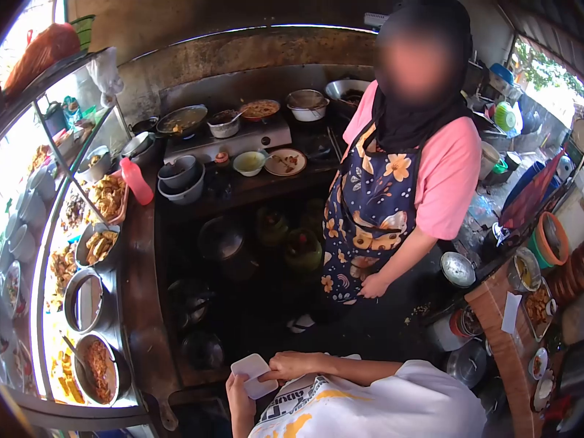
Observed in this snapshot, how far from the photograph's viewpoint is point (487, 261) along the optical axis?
1.43 meters

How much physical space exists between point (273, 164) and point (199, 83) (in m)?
0.78

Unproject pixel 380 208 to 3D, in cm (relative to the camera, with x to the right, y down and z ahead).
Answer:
(23.6, -2.7, 56.7)

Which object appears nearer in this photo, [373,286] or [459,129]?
[459,129]

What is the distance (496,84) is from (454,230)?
2670mm

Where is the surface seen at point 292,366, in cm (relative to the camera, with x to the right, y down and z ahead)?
(-0.2, 29.2, 37.5)

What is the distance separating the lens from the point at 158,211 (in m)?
0.85

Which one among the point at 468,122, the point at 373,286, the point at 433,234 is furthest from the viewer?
the point at 373,286

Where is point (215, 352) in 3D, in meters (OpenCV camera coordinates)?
(-0.438, 0.752, 1.056)

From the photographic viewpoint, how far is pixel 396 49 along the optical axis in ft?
1.05

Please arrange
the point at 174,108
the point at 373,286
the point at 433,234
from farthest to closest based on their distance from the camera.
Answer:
1. the point at 174,108
2. the point at 373,286
3. the point at 433,234

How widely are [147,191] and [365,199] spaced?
2.840ft

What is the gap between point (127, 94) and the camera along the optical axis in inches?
40.11

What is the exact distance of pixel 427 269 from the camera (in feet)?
4.83

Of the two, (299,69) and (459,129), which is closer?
(459,129)

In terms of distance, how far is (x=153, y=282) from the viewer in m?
0.65

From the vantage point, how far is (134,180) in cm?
75.6

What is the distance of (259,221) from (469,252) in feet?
6.06

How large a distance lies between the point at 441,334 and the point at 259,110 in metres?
1.77

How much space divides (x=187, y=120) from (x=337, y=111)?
923 millimetres

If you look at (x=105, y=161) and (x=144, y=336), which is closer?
(x=144, y=336)

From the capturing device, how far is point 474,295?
2.462ft

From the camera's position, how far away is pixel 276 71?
123.6cm
